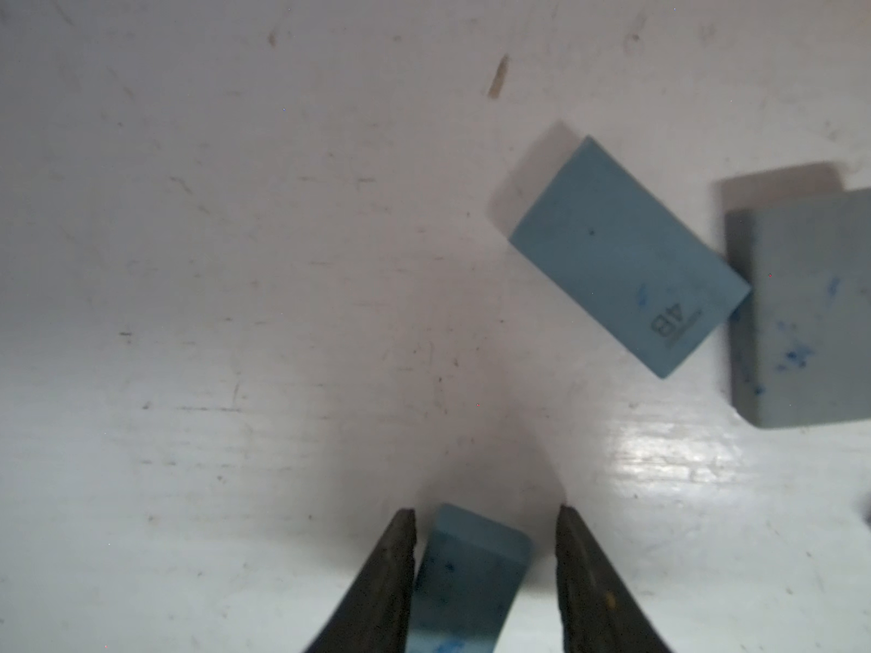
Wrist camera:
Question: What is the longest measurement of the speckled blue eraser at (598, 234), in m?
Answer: Roughly 0.042m.

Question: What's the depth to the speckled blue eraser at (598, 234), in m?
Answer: Roughly 0.071m.

